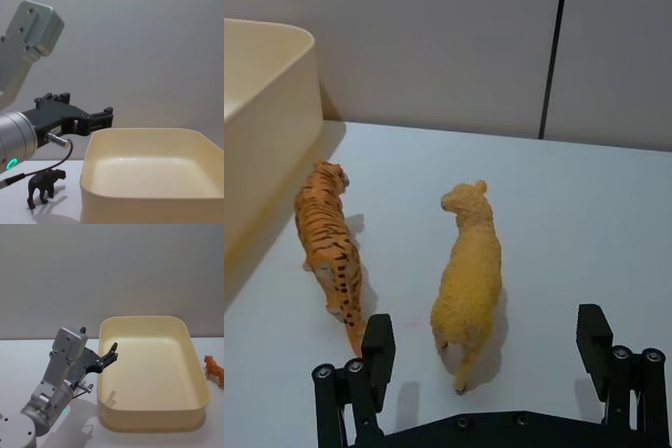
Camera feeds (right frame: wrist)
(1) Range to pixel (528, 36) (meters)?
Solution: I'd estimate 0.350 m.
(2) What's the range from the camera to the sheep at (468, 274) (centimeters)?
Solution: Roughly 18.9 cm from the viewpoint.
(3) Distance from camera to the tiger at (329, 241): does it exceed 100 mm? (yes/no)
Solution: yes
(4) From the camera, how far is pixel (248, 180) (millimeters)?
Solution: Approximately 272 mm.
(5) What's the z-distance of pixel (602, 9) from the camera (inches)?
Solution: Estimated at 13.1 in.
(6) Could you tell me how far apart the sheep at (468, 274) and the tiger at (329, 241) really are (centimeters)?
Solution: Somewhere around 7.0 cm.
